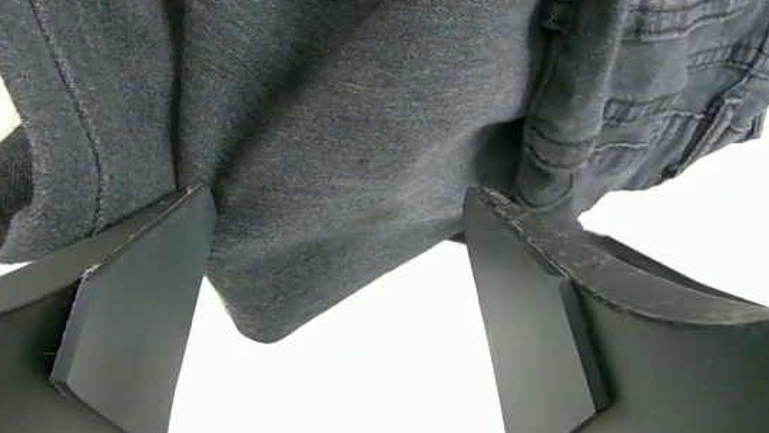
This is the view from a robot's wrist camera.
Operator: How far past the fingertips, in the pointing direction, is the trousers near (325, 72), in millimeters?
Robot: 13 millimeters
